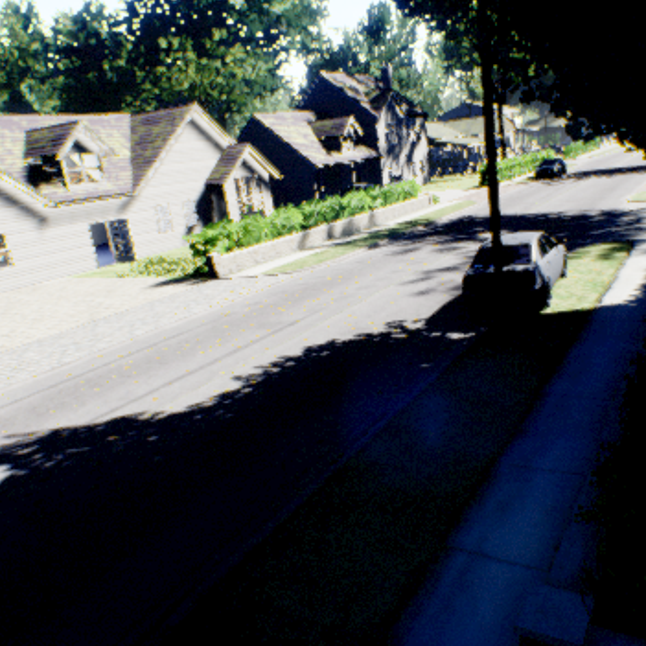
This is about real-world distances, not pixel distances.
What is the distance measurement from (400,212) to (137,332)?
71.7ft

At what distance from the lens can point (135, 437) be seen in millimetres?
10290

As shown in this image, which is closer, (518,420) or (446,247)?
(518,420)

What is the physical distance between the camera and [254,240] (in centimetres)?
2572

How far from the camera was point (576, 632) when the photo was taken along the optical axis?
3.77m

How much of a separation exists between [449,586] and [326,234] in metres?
24.5

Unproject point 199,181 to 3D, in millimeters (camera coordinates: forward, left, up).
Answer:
(35705, 7151, 8430)

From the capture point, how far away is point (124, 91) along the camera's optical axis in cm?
7532

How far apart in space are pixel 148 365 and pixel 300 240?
14.6 m

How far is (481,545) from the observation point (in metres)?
6.06

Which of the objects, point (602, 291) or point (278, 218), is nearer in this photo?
point (602, 291)

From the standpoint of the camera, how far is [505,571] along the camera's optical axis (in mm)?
5645

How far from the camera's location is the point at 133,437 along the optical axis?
10.3 meters

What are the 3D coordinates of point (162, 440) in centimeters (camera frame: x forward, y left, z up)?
(998, 257, -192)

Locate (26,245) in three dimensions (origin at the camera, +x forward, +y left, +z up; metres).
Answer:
(27.74, 13.06, 3.48)

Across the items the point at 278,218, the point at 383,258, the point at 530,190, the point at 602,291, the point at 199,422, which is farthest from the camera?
the point at 530,190

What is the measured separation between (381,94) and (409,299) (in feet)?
138

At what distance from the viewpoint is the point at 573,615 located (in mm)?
3879

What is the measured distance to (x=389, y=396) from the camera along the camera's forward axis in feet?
33.9

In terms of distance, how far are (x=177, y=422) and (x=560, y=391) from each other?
6527 millimetres

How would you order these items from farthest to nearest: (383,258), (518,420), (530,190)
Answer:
(530,190), (383,258), (518,420)

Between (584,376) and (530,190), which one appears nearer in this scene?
(584,376)

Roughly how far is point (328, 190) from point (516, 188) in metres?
15.9
